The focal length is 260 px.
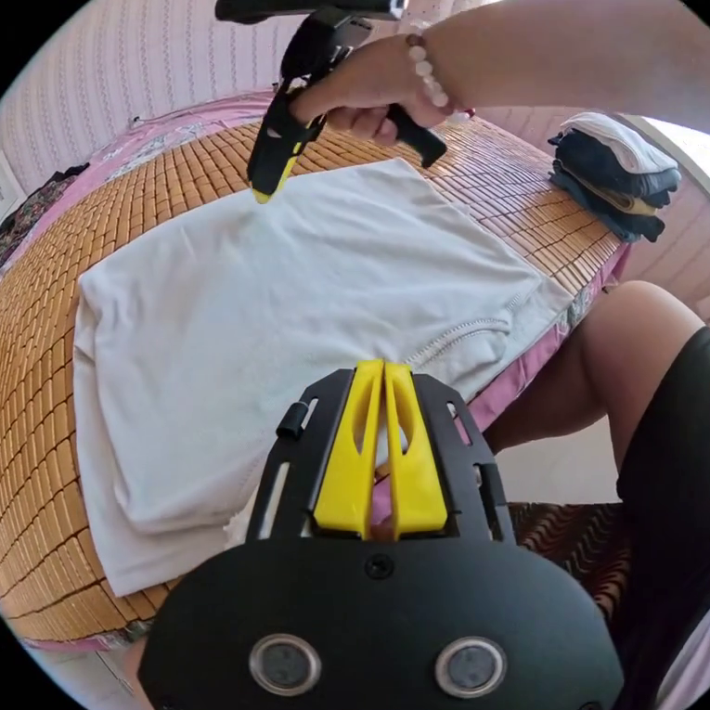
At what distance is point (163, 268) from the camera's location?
0.211 metres

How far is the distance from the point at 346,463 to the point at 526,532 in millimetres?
413

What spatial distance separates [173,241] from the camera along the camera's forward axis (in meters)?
0.228

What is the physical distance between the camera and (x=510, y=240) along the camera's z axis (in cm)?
28.3

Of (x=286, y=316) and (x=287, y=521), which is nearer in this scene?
(x=287, y=521)

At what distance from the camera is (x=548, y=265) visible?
10.54 inches

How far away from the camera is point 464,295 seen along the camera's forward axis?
0.733 feet

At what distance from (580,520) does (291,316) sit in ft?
1.393

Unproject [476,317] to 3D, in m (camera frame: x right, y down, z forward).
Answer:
(0.105, -0.033, 0.209)

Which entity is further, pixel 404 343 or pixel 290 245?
pixel 290 245

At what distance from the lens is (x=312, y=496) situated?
0.215 ft

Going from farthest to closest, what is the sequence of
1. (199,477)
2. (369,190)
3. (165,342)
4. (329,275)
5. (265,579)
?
1. (369,190)
2. (329,275)
3. (165,342)
4. (199,477)
5. (265,579)

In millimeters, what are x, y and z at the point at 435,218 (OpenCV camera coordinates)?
(94, -167, 282)

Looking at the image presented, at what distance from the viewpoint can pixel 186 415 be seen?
0.157 metres

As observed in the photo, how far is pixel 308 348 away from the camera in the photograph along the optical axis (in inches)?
7.63

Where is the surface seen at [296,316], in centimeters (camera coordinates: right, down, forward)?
(-4.7, -3.1, 20.8)

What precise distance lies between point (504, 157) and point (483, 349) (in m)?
0.667

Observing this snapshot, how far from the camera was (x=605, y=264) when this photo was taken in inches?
12.13

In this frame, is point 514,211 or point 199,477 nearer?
point 199,477

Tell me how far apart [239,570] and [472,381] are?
185 mm

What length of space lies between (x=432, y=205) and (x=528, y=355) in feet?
0.727

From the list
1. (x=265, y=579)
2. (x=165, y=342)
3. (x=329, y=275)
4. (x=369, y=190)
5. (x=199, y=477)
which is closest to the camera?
(x=265, y=579)

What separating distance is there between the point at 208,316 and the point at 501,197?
46.2 cm
